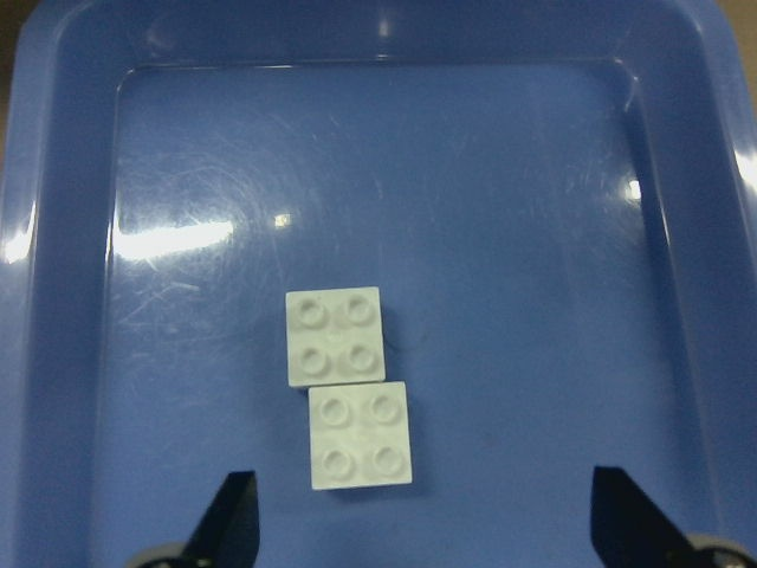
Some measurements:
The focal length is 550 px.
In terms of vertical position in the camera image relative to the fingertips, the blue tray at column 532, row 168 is further up.
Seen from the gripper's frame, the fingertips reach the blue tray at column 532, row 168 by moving 1.9 inches right, 3.9 inches up and 2.8 inches forward.
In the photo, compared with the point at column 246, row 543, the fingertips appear higher.
